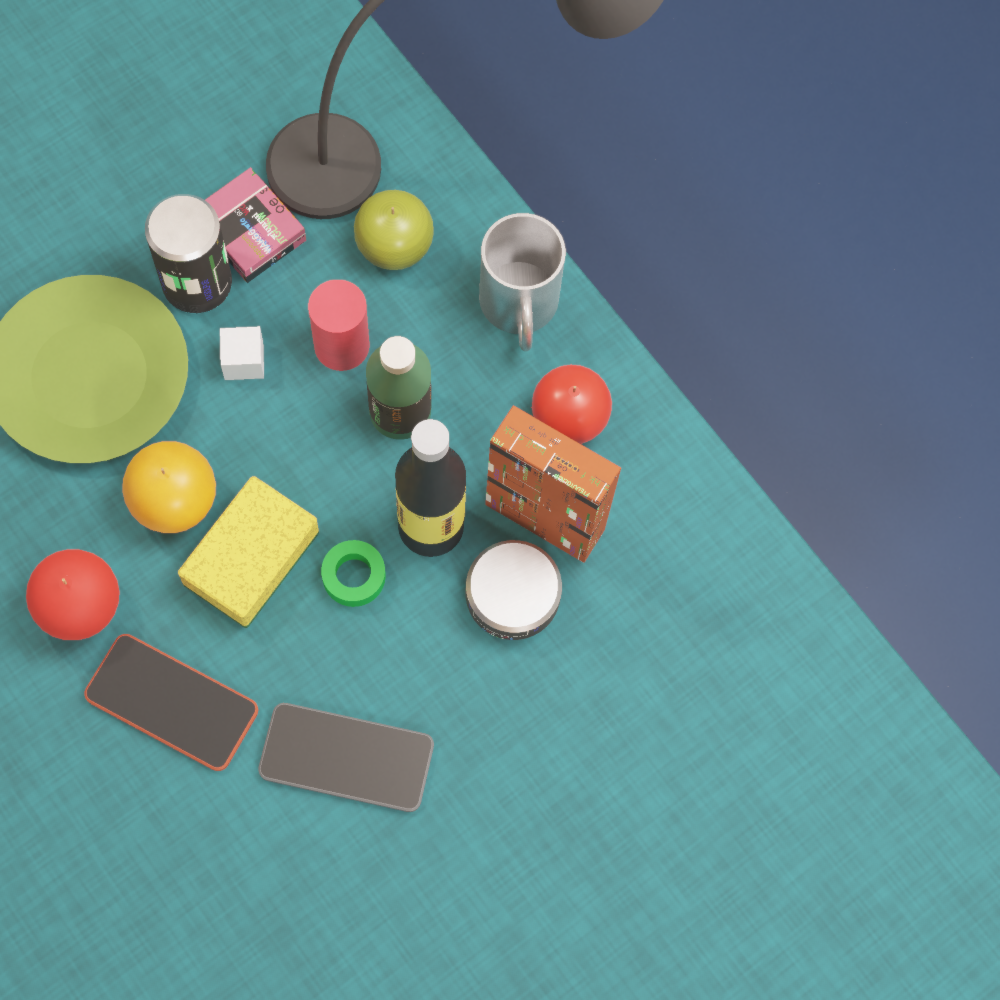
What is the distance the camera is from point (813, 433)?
248.7cm

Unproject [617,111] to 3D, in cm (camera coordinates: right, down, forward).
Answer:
(15.6, -51.5, 262.3)

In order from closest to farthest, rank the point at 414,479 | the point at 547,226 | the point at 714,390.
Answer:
1. the point at 414,479
2. the point at 547,226
3. the point at 714,390

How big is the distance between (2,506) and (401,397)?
1.252 feet

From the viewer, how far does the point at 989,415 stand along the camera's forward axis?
250.2cm

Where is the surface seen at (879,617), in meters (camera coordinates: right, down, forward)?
(0.463, 0.143, 2.413)

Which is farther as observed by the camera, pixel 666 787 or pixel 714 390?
pixel 714 390

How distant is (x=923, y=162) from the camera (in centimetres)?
261.3

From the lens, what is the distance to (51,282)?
6.038ft

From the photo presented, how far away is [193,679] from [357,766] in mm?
164

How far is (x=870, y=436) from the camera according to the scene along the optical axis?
2.488 metres

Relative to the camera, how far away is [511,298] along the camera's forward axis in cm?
178.7

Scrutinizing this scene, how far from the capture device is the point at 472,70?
8.649 ft

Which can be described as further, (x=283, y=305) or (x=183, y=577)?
(x=283, y=305)

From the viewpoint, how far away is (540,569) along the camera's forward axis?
68.97 inches

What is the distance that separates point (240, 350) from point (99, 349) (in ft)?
0.454

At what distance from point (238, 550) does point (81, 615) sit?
147mm

